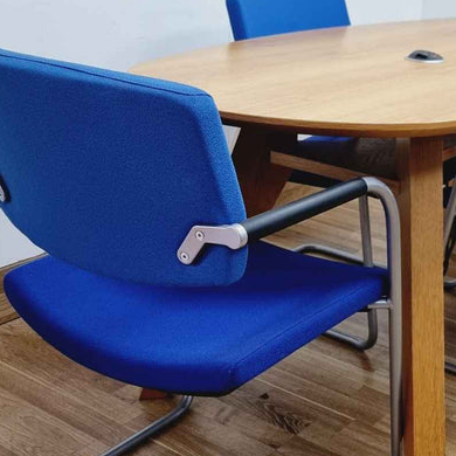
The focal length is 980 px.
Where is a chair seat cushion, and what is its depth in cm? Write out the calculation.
Position in the image: (191, 317)
Endpoints: (29, 324), (387, 289)
Apparent size = √((387 − 29)² + (324 − 289)²) = 360 px
Actual size ≈ 52.8 cm
Distance = focal length × actual size / apparent size = 980 × 52.8 / 360 = 143.7 cm
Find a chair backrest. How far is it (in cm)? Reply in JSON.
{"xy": [102, 161], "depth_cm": 119.1}
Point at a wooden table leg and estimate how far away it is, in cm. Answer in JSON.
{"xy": [422, 334], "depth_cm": 163.1}
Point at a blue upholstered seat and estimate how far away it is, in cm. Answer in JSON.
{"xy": [156, 270], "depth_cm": 126.7}
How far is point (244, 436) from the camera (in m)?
1.96
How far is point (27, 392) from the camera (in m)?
2.08
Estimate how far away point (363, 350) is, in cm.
232.5
